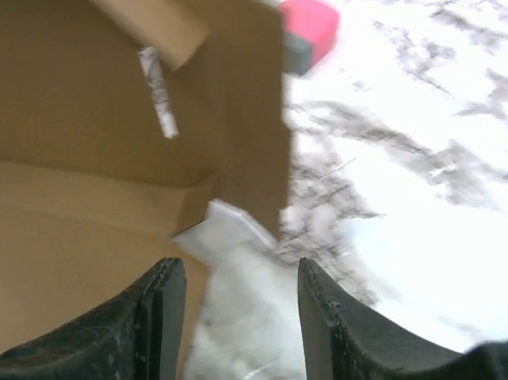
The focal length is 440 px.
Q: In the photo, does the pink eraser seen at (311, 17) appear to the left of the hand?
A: nope
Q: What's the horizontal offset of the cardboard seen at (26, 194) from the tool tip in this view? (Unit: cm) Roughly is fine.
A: left: 12 cm
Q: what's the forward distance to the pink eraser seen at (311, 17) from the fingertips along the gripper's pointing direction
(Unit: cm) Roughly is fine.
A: 20 cm
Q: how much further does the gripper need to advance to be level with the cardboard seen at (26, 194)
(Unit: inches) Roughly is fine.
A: 3 in
